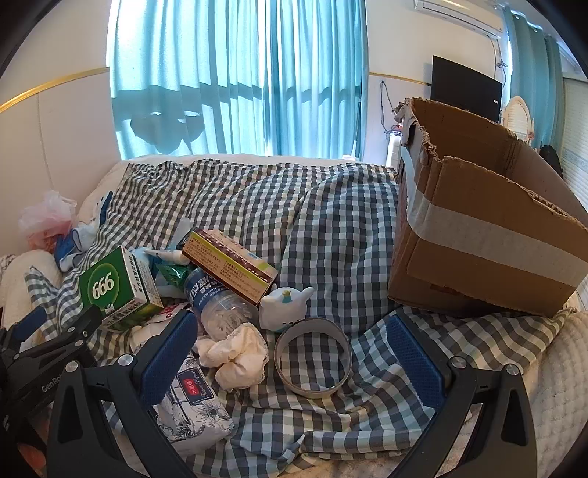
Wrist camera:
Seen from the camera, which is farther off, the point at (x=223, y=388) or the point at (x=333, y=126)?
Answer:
the point at (x=333, y=126)
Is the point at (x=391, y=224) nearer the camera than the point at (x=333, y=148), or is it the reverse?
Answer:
the point at (x=391, y=224)
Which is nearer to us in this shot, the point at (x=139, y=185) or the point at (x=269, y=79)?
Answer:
the point at (x=139, y=185)
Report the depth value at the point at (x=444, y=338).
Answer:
158 millimeters
